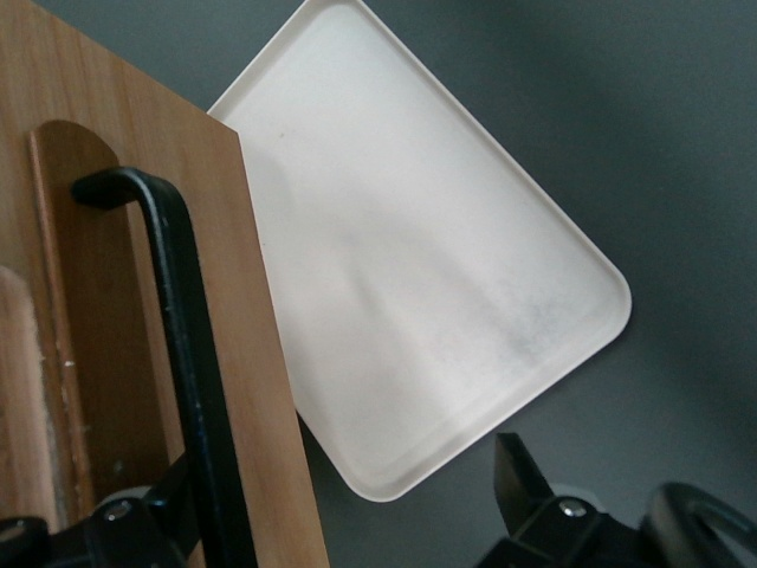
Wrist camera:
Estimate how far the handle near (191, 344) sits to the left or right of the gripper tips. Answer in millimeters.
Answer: Probably 42 millimeters left.
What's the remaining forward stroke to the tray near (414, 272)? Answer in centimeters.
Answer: Roughly 22.8 centimeters ahead of the tips.
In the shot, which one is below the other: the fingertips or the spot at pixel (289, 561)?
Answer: The spot at pixel (289, 561) appears below the fingertips in the shot.
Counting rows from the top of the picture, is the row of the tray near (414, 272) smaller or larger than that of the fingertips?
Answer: The row number is smaller for the tray near (414, 272).
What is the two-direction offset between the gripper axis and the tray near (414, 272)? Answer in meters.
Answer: You'd move 0.034 meters right and 0.034 meters up.
